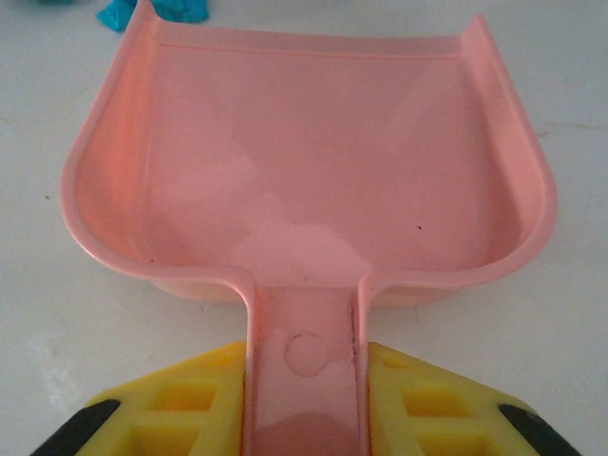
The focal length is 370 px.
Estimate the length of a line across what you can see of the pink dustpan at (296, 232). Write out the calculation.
Real size ≈ 11.6 cm
Endpoints: (64, 221), (543, 244)
Size in pixels = √((543 - 64)² + (244 - 221)²) = 480 px
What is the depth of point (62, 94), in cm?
16.3
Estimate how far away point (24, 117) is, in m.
0.158
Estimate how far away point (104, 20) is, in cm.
17.8
